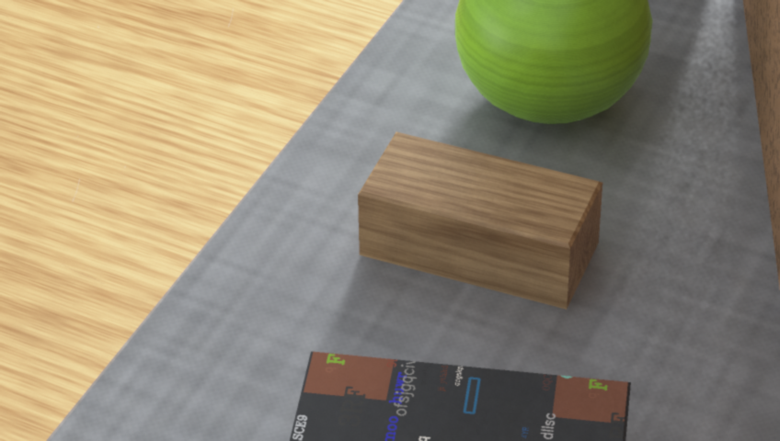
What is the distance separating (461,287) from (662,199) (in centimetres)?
7.4

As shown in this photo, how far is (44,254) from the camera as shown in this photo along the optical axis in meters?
1.750

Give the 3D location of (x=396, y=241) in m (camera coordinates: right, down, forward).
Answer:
(0.002, 0.006, 0.668)

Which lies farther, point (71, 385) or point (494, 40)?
point (71, 385)

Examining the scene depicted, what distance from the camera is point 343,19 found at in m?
1.970

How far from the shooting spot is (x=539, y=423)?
58.2 centimetres

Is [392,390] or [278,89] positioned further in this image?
[278,89]

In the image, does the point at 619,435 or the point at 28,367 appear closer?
the point at 619,435

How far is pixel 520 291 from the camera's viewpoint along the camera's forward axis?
66.2 centimetres

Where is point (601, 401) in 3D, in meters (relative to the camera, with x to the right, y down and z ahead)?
(0.055, 0.047, 0.588)

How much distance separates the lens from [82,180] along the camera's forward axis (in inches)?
71.46

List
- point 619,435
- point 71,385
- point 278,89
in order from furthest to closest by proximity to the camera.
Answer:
point 278,89 → point 71,385 → point 619,435

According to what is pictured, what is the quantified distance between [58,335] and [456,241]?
1.063 metres

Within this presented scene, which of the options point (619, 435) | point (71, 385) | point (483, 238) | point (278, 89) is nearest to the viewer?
point (619, 435)

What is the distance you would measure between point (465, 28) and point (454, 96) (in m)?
0.038

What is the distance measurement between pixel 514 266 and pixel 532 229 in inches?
0.57

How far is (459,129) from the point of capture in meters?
0.723

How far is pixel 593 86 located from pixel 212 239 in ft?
0.413

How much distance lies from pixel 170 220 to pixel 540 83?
3.639 ft

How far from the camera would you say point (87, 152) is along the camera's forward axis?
1840mm

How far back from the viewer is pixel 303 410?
0.586 metres

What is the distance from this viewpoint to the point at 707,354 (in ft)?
2.123

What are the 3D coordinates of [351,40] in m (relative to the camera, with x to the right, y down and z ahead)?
(-0.033, -0.155, 1.948)
